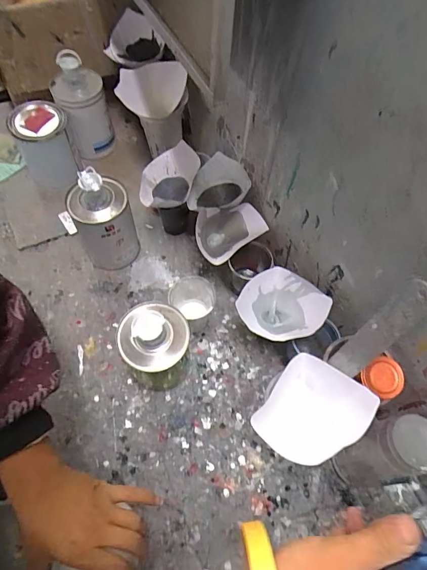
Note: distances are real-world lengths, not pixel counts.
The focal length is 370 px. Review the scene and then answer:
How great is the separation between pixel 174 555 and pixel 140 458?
0.439 ft

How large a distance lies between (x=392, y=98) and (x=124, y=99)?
0.456 m

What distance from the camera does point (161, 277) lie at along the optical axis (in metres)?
0.695

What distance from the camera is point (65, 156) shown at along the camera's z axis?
745 mm

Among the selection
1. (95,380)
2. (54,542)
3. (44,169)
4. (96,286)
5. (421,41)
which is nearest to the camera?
(421,41)

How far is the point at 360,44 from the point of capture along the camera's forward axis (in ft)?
1.078

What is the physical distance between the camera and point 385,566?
0.782 ft

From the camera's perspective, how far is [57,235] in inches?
28.42

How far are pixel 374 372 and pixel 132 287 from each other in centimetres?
43.5

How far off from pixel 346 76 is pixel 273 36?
5.44 inches

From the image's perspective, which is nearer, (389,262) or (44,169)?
(389,262)

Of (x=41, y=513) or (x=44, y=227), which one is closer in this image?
(x=41, y=513)

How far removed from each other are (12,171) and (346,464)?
828mm

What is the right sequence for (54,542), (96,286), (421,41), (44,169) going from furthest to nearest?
(44,169), (96,286), (54,542), (421,41)

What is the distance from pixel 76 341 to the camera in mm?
638

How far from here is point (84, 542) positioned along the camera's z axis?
15.23 inches

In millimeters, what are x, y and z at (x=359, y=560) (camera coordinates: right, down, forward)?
(94, 176, 238)

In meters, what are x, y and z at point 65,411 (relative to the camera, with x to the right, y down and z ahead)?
(-0.235, 0.200, 0.588)

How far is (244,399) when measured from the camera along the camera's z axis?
23.85 inches

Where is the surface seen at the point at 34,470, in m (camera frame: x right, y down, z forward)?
(-0.189, 0.196, 0.392)

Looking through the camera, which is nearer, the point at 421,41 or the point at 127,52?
the point at 421,41

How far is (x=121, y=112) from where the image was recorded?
32.15 inches

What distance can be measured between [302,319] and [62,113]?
58.7 cm
